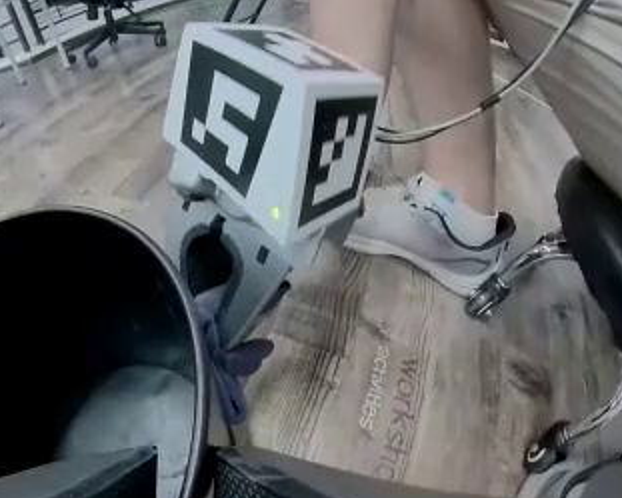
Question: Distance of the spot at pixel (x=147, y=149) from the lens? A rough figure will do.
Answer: The spot at pixel (x=147, y=149) sits about 0.65 meters away.

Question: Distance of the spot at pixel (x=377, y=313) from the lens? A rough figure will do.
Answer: The spot at pixel (x=377, y=313) sits about 0.42 meters away.

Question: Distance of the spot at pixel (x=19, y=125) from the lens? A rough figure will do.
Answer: The spot at pixel (x=19, y=125) sits about 0.79 meters away.

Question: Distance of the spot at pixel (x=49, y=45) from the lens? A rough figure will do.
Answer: The spot at pixel (x=49, y=45) sits about 1.69 meters away.

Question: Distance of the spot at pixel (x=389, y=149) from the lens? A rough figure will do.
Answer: The spot at pixel (x=389, y=149) sits about 0.72 meters away.

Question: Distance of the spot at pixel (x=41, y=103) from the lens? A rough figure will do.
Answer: The spot at pixel (x=41, y=103) sits about 0.92 meters away.

